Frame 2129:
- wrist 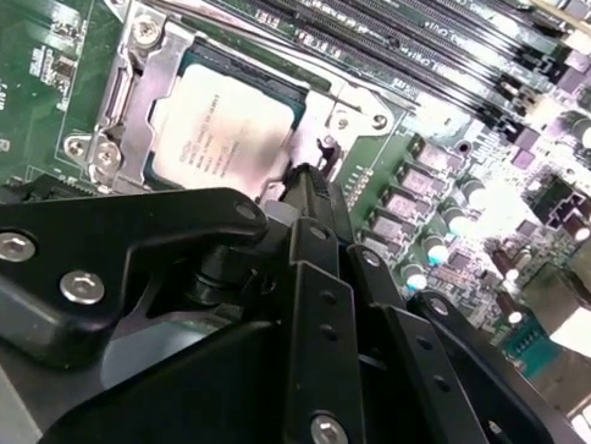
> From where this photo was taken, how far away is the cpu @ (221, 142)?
6.6 inches
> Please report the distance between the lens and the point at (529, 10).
5.9 inches
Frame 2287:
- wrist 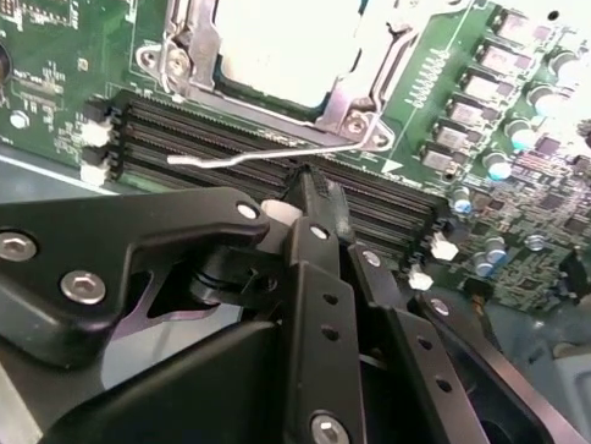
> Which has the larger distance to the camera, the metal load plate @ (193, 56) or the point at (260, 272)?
The metal load plate @ (193, 56)
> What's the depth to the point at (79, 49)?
7.2 inches
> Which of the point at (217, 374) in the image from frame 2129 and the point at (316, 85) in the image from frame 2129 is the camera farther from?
The point at (316, 85) in the image from frame 2129
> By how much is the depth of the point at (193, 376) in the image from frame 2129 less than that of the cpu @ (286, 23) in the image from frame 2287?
3.5 inches
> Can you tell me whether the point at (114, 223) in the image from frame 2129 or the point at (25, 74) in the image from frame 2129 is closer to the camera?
The point at (114, 223) in the image from frame 2129
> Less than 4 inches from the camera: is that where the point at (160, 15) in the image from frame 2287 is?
Nope
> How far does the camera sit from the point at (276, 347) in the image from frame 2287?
3.3 inches
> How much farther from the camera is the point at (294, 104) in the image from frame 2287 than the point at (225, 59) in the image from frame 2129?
1.0 inches
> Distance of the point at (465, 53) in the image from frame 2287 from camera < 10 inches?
Yep
